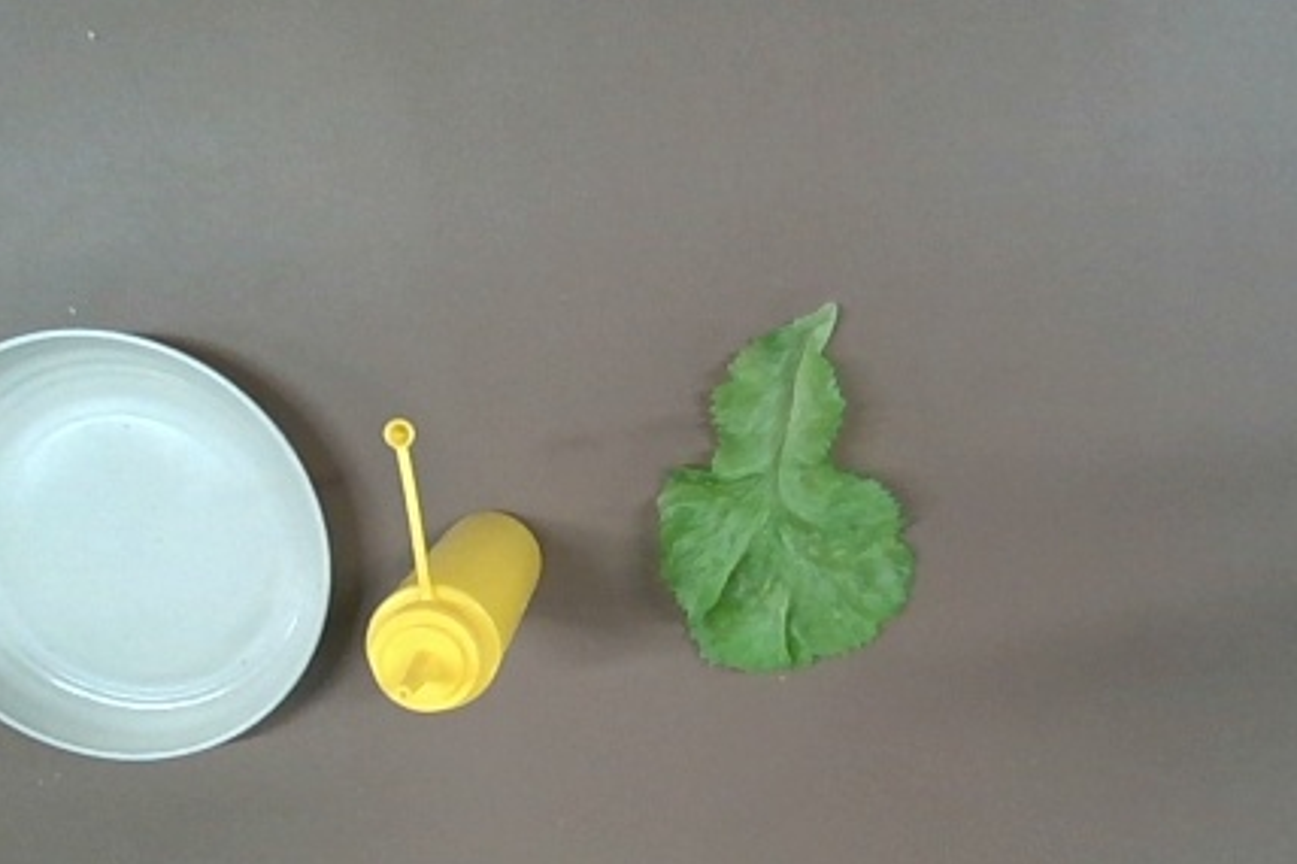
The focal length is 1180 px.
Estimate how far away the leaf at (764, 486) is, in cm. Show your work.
Real span ≈ 14.0 cm
Edge pixels: (727, 369), (817, 655)
Span in pixels = √((817 - 727)² + (655 - 369)²) = 300 px
Depth = focal length × real span / span in pixels = 1180 × 14.0 / 300 = 55.1 cm
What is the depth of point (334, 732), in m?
0.575
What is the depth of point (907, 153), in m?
0.509
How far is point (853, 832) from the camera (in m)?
0.592
